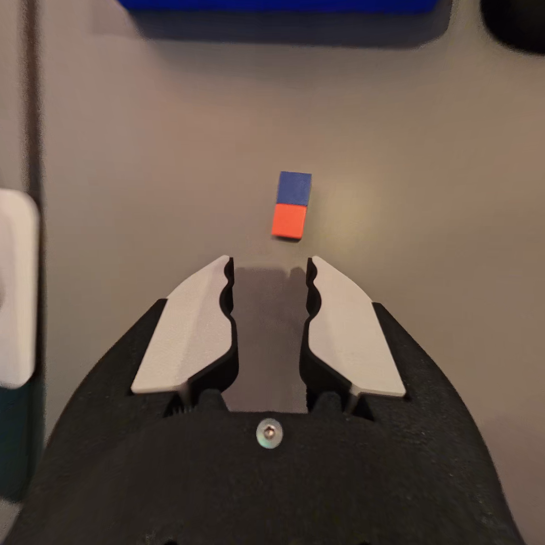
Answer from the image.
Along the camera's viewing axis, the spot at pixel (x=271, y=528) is 0.038m out.
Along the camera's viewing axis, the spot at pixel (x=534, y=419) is 0.196m out.
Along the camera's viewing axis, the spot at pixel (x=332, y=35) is 0.190m out.
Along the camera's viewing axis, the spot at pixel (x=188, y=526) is 0.038m out.
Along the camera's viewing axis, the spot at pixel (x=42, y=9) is 0.222m out.
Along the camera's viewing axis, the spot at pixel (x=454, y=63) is 0.180m out.
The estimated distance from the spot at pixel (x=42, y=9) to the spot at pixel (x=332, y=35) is 0.281m.
